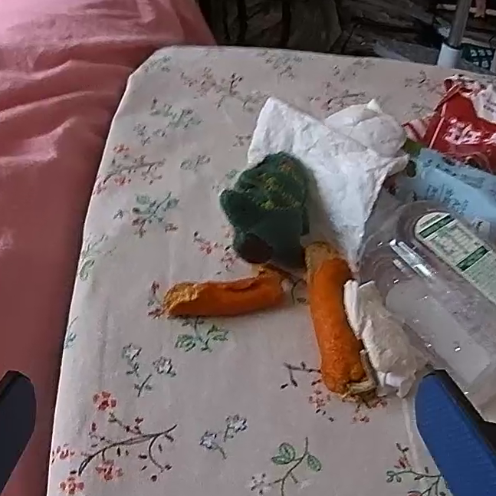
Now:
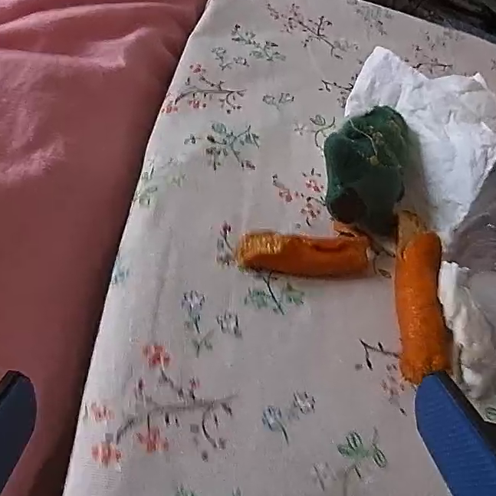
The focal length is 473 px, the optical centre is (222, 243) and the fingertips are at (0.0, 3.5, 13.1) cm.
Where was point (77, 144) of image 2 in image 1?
[23, 234]
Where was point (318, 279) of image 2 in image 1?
[240, 316]
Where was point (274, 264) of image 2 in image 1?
[197, 309]
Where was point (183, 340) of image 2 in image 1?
[126, 386]
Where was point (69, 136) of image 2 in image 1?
[15, 229]
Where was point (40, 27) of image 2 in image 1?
out of view
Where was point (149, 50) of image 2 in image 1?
[77, 138]
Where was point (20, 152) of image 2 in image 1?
out of view
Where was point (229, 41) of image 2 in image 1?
[148, 116]
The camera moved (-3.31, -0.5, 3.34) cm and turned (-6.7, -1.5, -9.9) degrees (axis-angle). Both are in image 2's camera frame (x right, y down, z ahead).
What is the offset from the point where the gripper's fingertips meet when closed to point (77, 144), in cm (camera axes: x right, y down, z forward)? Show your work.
Same point in image 1: (23, 234)
Lens distortion: too large to triangulate
Estimated depth ~ 24.1 cm
Right of the camera ~ -7.8 cm
Down from the camera ~ -5.3 cm
From the fingertips = (right, down, depth) - fingertips = (-7.8, -5.3, 24.1) - (0.0, 3.5, 13.1) = (-7.8, -8.8, 11.0) cm
Between the fingers? no
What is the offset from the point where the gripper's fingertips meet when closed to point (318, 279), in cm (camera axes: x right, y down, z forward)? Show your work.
Same point in image 1: (240, 316)
Lens distortion: small
Without the rotation = (240, 316) rotated by (6.7, 1.5, 9.9) degrees = (244, 263)
Disparity in x = 244 - 318 = -74 px
Pixels from centre = 244 - 222 = 22 px
Depth = (focal length * move right - pixels from centre * move ahead) / disparity = (473 * (-3.31) - 22 * 3.34) / (-74) = (-1565.63 - 73.48) / (-74) = -1639.11 / (-74) = 22.2 cm
Right of the camera = (x - centre x) * depth / focal length = (318 - 222) * 22.2 / 473 = 4.5 cm
Down from the camera = (y - centre y) * depth / focal length = (279 - 243) * 22.2 / 473 = 1.7 cm
From the fingertips = (right, down, depth) - fingertips = (4.5, 1.7, 22.2) - (0.0, 3.5, 13.1) = (4.5, -1.8, 9.1) cm
Between the fingers? no
